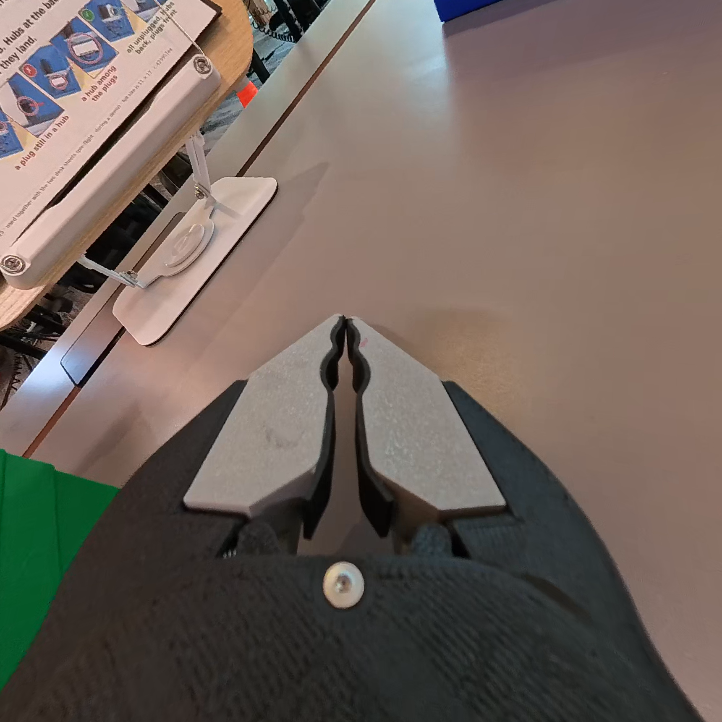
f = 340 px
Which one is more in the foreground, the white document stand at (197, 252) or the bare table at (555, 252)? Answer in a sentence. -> The closer one is the bare table.
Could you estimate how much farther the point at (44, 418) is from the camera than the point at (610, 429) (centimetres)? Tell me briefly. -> Roughly 23.3 cm.
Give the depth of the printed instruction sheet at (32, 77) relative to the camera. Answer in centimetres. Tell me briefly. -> Maybe 21.0 cm.
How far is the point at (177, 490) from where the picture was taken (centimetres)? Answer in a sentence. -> It's about 6.6 cm away.
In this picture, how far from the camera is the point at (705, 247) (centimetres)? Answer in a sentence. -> Its depth is about 14.4 cm.
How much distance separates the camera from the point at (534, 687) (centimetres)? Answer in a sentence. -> I'd say 4.3 cm.
